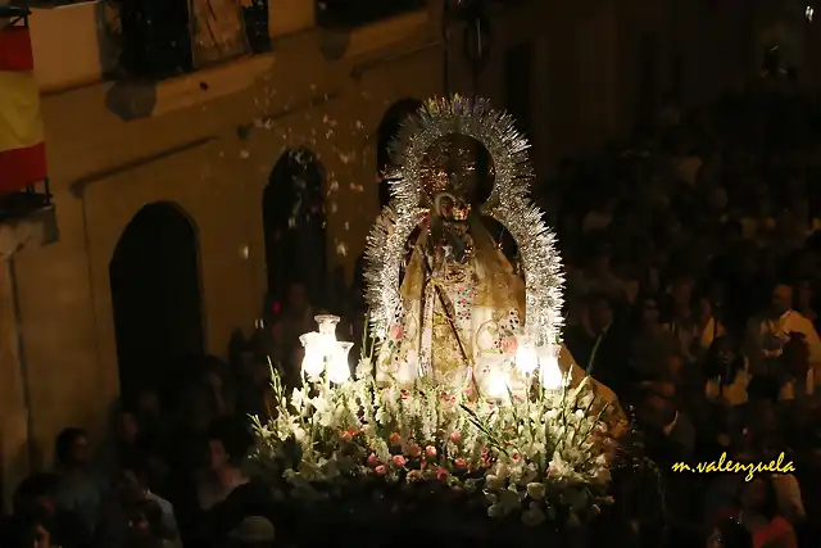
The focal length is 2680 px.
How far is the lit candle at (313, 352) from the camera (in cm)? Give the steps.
Edge pixels: (312, 331), (315, 379)
Physical size: about 25.0 cm
Size in pixels = sqrt((315 - 312)^2 + (379 - 331)^2) = 48 px
Distance from the camera = focal length * physical size / size in pixels = 2680 * 25.0 / 48 = 1395.8 cm
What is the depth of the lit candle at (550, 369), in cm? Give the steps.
Edge pixels: (547, 345), (553, 389)
Physical size: about 22.0 cm
Size in pixels = sqrt((553 - 547)^2 + (389 - 345)^2) = 44 px
Distance from the camera = focal length * physical size / size in pixels = 2680 * 22.0 / 44 = 1340.0 cm
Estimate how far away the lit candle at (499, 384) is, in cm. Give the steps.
Edge pixels: (498, 368), (498, 400)
Physical size: about 16.2 cm
Size in pixels = 400 - 368 = 32 px
Distance from the camera = focal length * physical size / size in pixels = 2680 * 16.2 / 32 = 1356.8 cm
